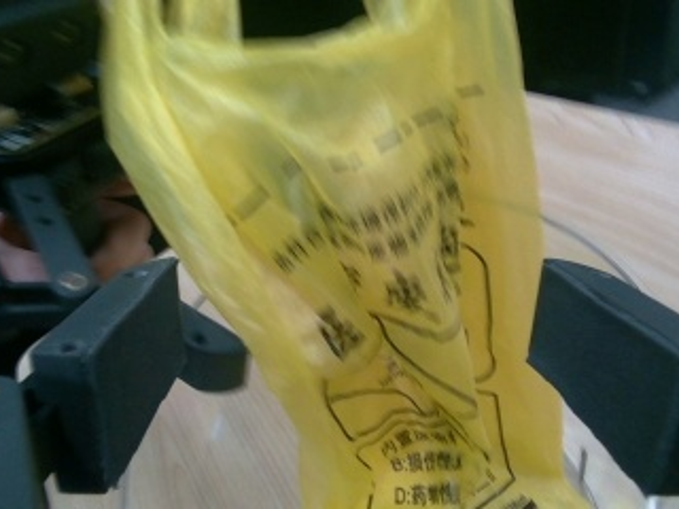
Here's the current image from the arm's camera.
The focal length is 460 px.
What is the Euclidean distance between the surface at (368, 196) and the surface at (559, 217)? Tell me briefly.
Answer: Straight line: 0.289 metres.
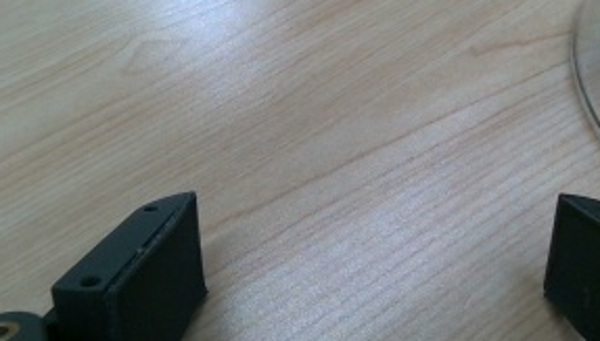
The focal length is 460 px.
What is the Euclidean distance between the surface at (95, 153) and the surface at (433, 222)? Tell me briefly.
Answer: Straight line: 0.091 metres.
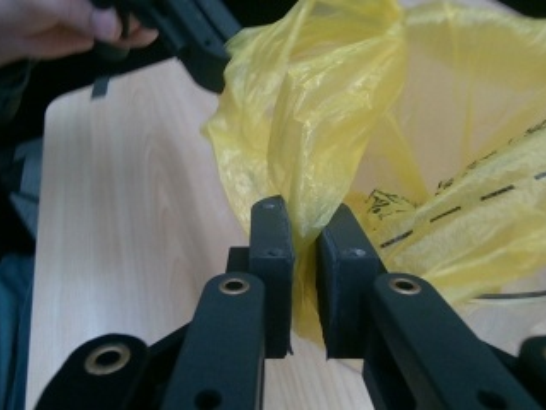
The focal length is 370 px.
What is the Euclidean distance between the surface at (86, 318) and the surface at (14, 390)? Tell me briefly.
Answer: Straight line: 0.066 metres.
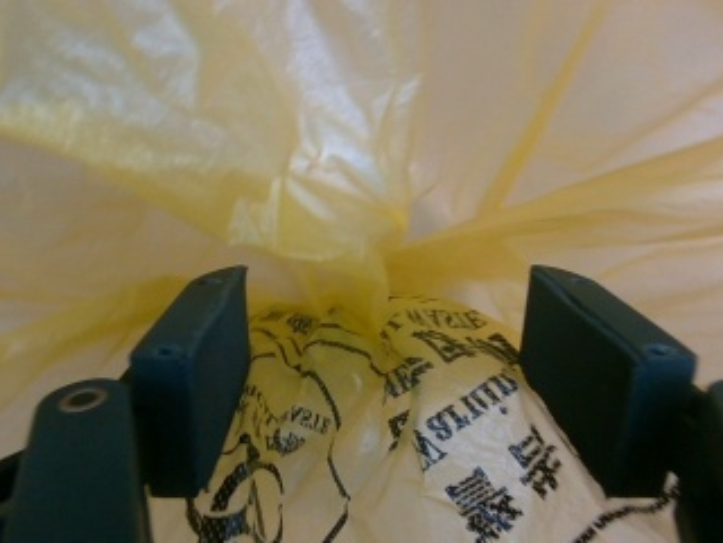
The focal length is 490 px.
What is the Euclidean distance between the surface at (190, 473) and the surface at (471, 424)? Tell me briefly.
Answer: Straight line: 0.041 metres.
